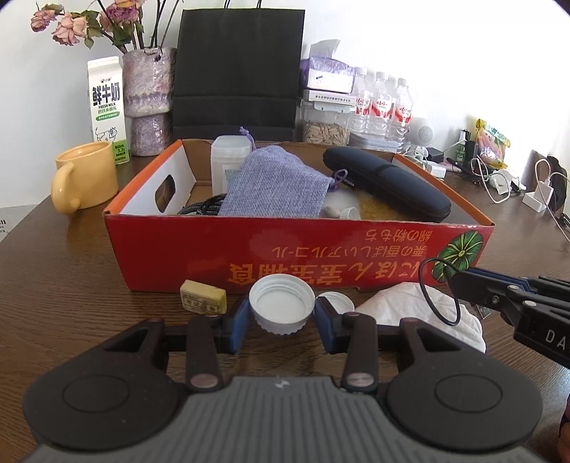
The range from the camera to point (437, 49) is 20.6 inches.
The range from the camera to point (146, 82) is 16.4 inches.
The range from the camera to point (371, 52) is 21.0 inches.
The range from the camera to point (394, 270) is 8.0 inches.
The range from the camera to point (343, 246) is 7.2 inches.
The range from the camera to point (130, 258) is 6.7 inches.
